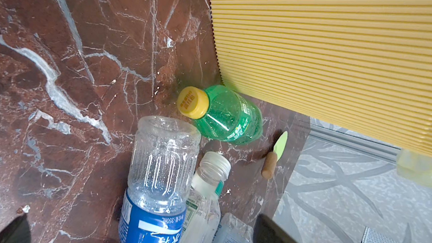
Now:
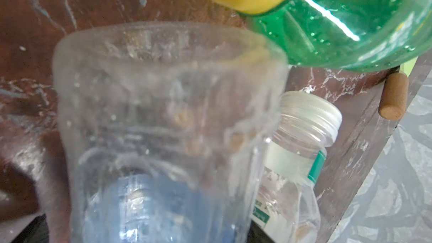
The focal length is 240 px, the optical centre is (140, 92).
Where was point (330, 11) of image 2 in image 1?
[217, 120]
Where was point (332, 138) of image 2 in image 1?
[226, 175]
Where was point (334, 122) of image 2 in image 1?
[227, 167]
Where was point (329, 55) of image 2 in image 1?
[217, 135]
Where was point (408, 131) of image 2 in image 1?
[292, 196]
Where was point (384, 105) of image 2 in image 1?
[263, 170]
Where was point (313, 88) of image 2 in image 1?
[222, 152]
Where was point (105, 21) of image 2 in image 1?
[145, 114]
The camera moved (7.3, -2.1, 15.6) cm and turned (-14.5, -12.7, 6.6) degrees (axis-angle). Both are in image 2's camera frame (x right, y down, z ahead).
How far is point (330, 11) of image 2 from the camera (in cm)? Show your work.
Same point in image 1: (217, 120)
Lens distortion: small, but non-square pixels can throw off triangulation
Depth ≈ 9.0 cm
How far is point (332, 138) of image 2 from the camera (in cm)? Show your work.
Same point in image 1: (226, 175)
Lens distortion: small, but non-square pixels can throw off triangulation
Depth ≈ 15.6 cm
